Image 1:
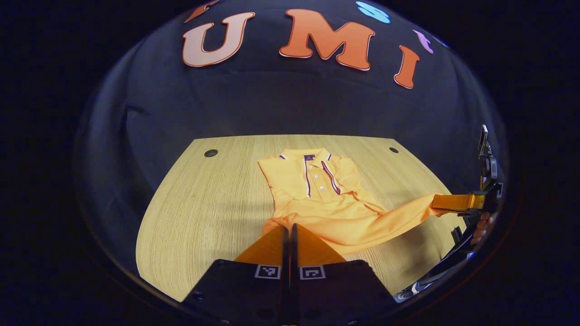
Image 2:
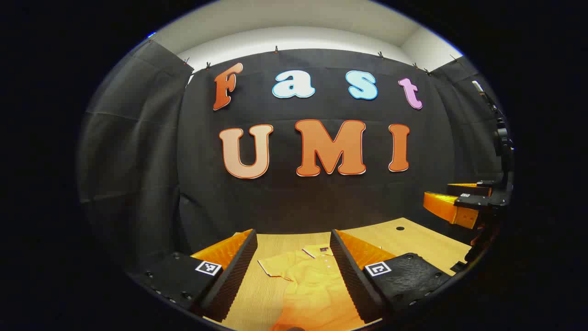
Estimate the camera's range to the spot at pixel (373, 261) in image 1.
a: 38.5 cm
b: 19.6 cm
b
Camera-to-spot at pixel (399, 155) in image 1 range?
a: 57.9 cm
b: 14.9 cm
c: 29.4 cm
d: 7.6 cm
a
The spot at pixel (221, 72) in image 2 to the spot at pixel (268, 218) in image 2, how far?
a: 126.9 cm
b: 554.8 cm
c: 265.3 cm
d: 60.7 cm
a
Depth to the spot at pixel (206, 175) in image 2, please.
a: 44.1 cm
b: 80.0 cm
b
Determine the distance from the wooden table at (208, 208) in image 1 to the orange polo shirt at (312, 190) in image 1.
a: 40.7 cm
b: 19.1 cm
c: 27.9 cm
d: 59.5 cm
c
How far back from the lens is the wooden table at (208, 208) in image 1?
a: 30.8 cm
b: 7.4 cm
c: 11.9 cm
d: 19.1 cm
a
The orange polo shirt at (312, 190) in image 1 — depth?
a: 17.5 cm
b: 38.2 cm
b
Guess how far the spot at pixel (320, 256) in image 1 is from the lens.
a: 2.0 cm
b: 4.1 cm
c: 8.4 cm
c
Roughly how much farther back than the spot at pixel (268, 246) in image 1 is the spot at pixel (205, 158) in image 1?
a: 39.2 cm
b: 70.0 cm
a
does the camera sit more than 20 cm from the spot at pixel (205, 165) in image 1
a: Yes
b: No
a
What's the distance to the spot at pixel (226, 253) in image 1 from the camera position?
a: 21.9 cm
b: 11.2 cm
a
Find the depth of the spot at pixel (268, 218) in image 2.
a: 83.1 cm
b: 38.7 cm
a
